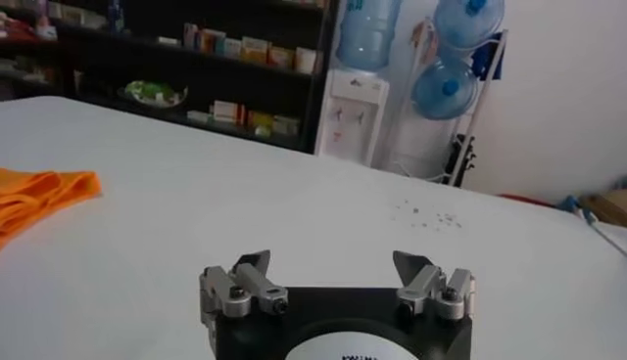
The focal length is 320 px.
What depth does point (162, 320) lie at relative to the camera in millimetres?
271

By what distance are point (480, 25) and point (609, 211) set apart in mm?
1242

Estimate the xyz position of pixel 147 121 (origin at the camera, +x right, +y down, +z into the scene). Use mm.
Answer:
(-378, -133, 710)

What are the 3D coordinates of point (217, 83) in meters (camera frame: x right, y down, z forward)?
(-0.614, -0.599, 1.960)

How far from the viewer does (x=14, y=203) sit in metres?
0.355

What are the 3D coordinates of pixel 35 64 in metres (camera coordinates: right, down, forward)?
(-1.877, -0.782, 2.123)

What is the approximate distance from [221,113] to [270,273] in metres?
1.744

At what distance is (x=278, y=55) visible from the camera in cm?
177.7

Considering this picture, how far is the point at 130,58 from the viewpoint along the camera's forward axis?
2.002m

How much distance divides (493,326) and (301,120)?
169.6cm

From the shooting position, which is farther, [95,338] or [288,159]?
[288,159]

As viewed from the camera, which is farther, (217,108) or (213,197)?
(217,108)

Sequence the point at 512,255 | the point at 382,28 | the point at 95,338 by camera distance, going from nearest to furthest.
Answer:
the point at 95,338, the point at 512,255, the point at 382,28

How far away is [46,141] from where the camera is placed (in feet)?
1.778

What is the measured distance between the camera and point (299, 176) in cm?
58.5

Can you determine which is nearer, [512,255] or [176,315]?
[176,315]

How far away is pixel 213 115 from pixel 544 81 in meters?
1.866

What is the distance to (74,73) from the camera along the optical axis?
192.4 centimetres

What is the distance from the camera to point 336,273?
36.4 centimetres

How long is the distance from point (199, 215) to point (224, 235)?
5.4 centimetres

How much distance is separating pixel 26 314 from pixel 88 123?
1.664 ft

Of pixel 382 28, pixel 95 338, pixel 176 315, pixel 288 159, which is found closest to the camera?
pixel 95 338

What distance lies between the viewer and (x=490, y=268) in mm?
420
